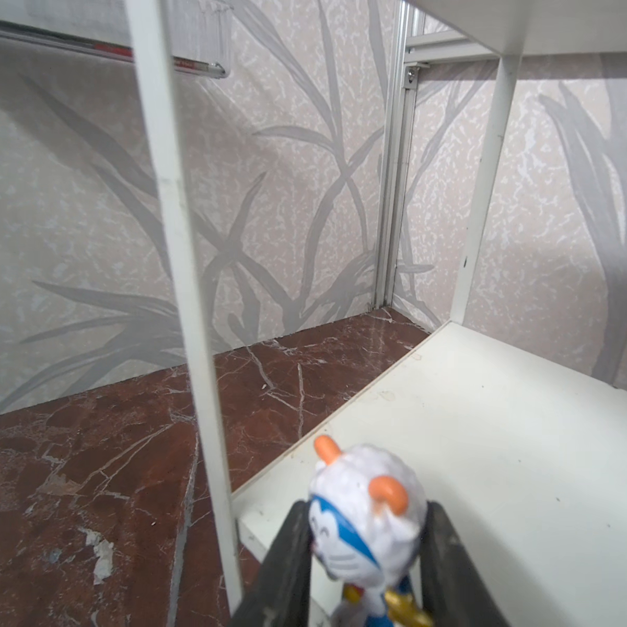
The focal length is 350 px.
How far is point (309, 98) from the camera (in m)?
0.511
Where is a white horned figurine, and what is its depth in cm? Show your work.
Location: (366, 490)
Edge pixels: (312, 533), (422, 529)
Size in the image = sqrt((422 - 312)**2 + (533 - 529)**2) = 110 px
True size ~ 2.5 cm
Depth = focal length * true size / size in the image = 350 * 2.5 / 110 = 8.0 cm
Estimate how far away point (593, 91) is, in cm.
38.4
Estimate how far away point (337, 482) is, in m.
0.083
